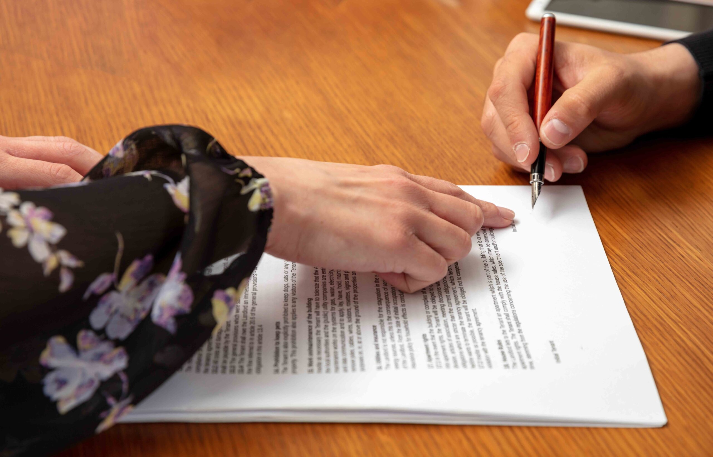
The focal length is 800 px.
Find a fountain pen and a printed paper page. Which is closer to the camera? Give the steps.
Fountain pen: at (542, 97), depth: about 47.9 cm
Printed paper page: at (434, 336), depth: about 39.2 cm
Depths: 39.2 < 47.9
Closer: printed paper page
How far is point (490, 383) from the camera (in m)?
0.37
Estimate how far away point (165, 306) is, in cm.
34.5
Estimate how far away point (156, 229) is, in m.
0.35
